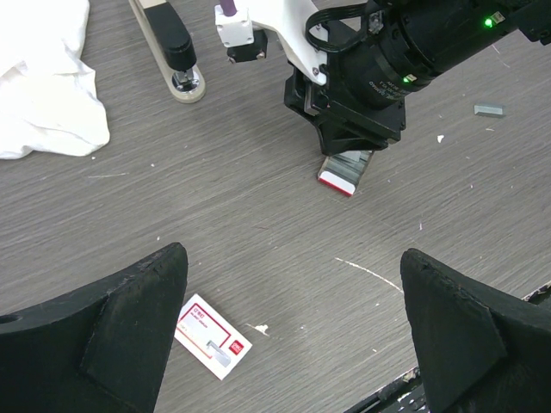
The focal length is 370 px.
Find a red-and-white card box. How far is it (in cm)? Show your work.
Location: (207, 335)
Edges: (192, 354), (224, 320)
Apparent size = √((224 - 192)² + (354 - 320)²) = 47 px
Real size ≈ 3.8 cm
Distance from the camera = focal length · real size / apparent size = 370 · 3.8 / 47 = 29.9 cm
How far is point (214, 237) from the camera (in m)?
0.353
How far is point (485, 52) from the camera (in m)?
0.450
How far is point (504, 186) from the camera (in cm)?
41.1
